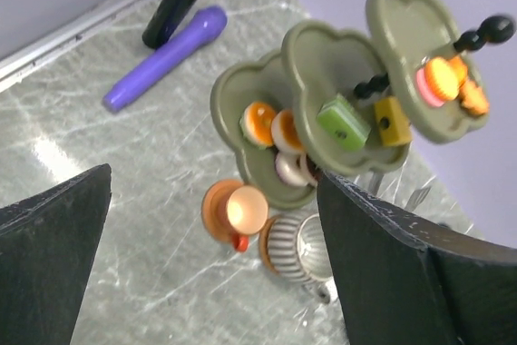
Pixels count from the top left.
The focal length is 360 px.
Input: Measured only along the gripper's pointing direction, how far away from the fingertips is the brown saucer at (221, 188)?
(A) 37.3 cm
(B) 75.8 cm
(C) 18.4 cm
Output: C
